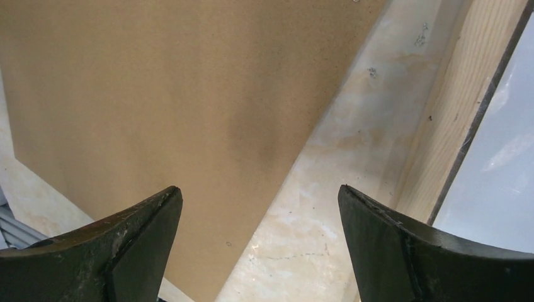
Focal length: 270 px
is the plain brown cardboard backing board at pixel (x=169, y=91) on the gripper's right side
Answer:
no
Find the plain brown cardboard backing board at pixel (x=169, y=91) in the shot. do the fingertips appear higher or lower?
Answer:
lower
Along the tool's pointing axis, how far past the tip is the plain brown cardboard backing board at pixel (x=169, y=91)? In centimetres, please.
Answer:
8.1 cm
